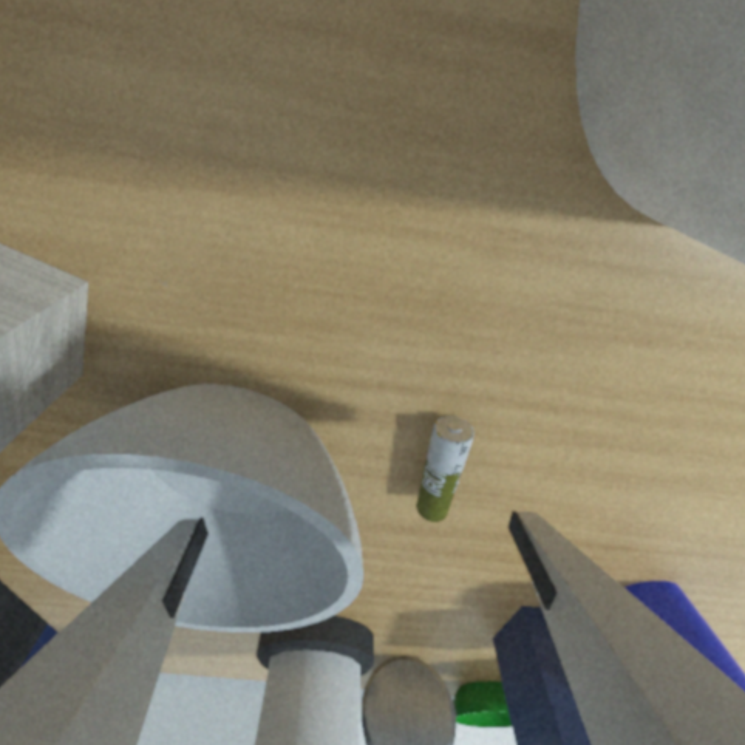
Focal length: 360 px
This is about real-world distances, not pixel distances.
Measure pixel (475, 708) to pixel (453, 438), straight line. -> 35.1 centimetres
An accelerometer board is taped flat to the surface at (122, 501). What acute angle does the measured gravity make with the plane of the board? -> 23 deg
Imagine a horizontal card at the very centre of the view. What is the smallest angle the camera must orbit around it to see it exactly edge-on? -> 54 deg
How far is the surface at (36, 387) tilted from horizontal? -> 90 deg
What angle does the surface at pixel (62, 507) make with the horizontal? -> 75 deg
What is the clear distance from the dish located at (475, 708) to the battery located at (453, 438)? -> 29.8 centimetres
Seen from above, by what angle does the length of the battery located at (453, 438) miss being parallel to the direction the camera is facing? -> 3 deg
